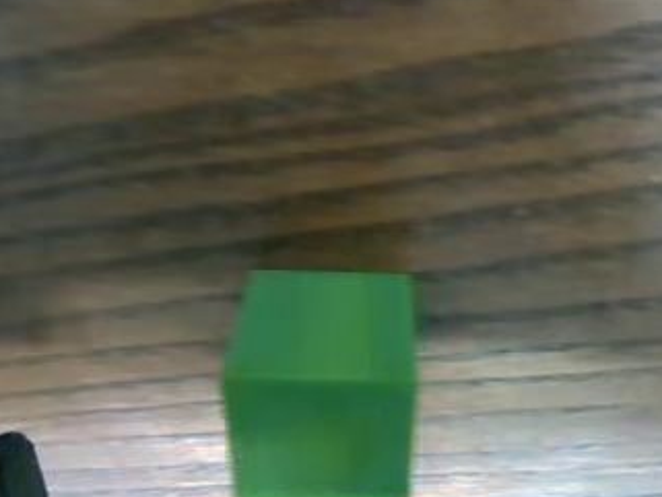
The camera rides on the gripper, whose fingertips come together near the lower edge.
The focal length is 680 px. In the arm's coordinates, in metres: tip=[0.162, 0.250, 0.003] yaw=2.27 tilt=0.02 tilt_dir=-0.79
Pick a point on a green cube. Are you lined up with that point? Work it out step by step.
Green cube: pixel (322, 388)
Going straight down, the gripper lands at: (355, 476)
Error right in the picture ≈ -0.005 m
Error up in the picture ≈ 0.019 m
Picture right, in the arm's axes = (cos(yaw), sin(yaw)) = (cos(2.27), sin(2.27)) = (-0.644, 0.765)
Picture up, in the arm's axes = (-sin(yaw), cos(yaw)) = (-0.765, -0.644)
Move = error right * picture right + error up * picture up = -0.005 * (-0.644, 0.765) + 0.019 * (-0.765, -0.644) = (-0.011, -0.016) m
Goal = tip + move = (0.162, 0.250) + (-0.011, -0.016) = (0.151, 0.234) m
Length of the move = sqrt((-0.011)^2 + (-0.016)^2) = 0.019 m
Lined up (within 0.02 m)? 0.019 < 0.02, so yes
